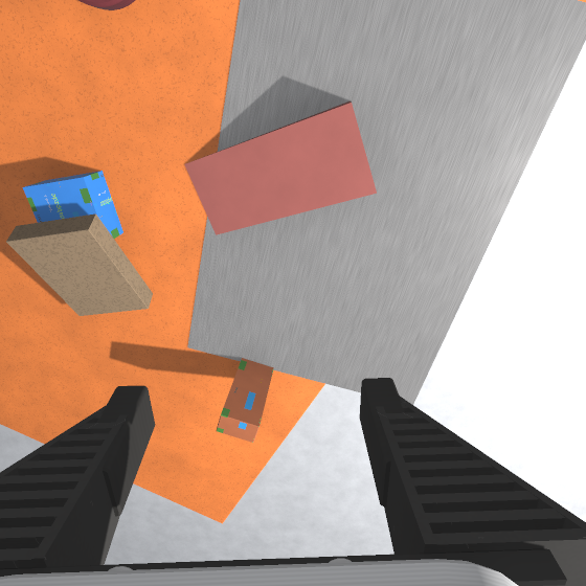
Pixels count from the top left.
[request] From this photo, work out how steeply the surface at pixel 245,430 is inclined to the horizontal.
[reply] about 0 degrees
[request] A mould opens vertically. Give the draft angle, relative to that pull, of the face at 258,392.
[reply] about 0 degrees
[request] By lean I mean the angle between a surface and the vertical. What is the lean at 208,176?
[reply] about 75 degrees
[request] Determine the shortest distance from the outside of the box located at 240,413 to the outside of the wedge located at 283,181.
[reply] about 16.7 centimeters
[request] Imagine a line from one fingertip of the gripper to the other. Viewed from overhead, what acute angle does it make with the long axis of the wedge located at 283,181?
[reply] about 19 degrees
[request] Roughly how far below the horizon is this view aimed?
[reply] about 64 degrees
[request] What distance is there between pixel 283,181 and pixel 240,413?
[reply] about 25.2 centimeters
